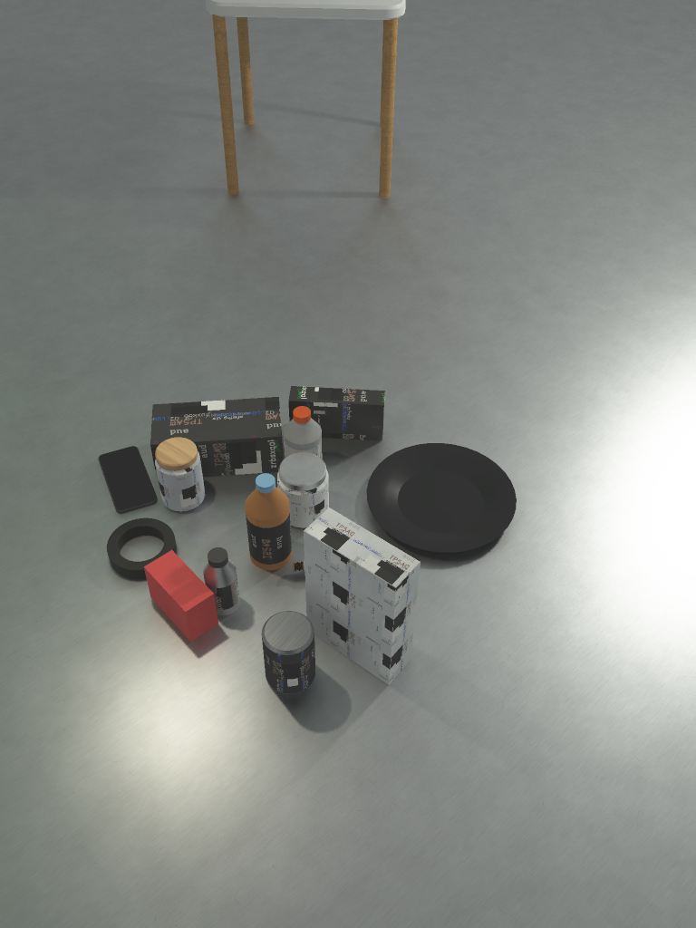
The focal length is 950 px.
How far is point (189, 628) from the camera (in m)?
1.43
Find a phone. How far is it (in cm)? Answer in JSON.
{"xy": [127, 479], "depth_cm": 168.2}
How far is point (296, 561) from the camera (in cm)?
156.6
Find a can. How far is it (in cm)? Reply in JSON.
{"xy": [289, 652], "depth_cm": 131.5}
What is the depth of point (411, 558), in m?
1.27
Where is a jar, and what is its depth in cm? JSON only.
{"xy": [304, 487], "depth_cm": 154.5}
